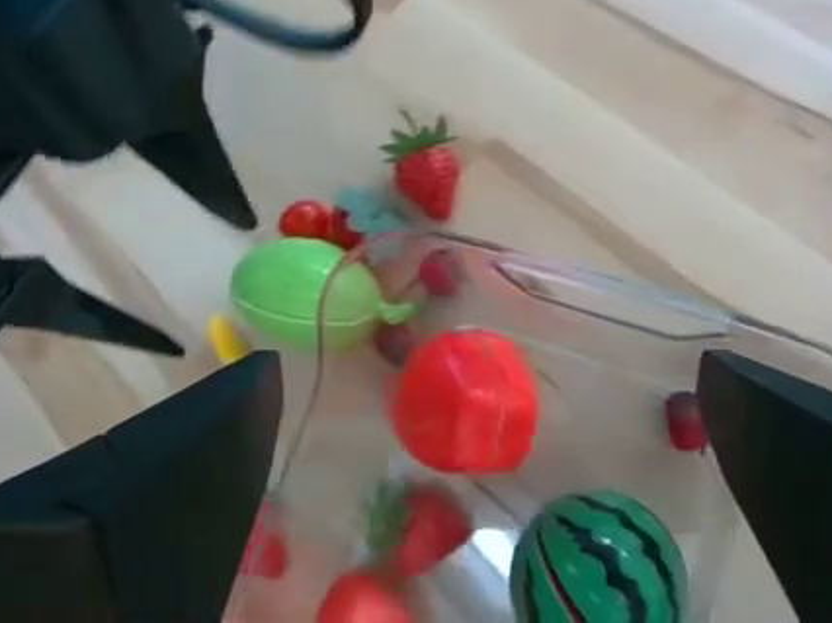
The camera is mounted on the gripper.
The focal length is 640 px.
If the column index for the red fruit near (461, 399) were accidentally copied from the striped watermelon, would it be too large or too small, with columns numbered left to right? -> Too large
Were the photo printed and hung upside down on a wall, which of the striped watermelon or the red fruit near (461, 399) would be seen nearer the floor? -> The red fruit
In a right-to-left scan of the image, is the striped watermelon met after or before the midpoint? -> Before
